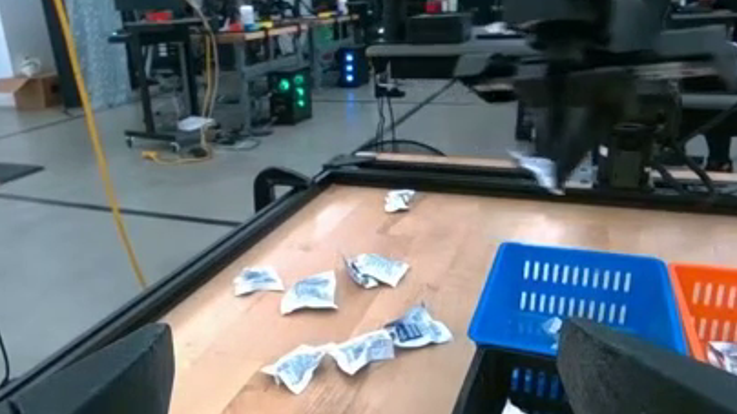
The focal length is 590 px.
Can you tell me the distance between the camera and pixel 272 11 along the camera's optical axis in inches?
159.00

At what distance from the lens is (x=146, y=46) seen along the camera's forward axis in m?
3.82

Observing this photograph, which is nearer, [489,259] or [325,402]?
[325,402]

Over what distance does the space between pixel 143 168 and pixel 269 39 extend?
130.2 cm

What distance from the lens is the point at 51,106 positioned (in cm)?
459.0

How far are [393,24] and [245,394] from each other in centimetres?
95.7

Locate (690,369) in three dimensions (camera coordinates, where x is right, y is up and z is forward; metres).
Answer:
(0.044, -0.022, 0.084)

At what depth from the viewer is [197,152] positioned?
357.1 cm

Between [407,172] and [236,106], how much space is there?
3291 mm

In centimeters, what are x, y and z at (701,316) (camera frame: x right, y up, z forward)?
(23.8, -7.9, 44.5)

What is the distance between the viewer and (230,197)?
2.77m

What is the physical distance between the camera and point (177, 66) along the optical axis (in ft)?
13.18

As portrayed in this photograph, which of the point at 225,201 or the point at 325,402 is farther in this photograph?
the point at 225,201

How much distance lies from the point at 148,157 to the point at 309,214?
301.0cm

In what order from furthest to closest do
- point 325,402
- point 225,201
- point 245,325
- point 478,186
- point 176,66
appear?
point 176,66
point 225,201
point 478,186
point 245,325
point 325,402

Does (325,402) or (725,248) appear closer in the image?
(325,402)

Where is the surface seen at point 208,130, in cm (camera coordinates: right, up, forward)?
(-104.1, 49.6, 377.8)

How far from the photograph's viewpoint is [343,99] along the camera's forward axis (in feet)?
15.23

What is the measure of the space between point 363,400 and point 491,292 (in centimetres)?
11.2

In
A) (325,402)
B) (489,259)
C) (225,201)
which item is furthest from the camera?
(225,201)

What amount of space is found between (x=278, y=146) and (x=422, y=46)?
8.187 ft

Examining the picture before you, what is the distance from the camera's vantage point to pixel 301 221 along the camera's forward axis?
70.5cm

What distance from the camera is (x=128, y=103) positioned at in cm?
433.6
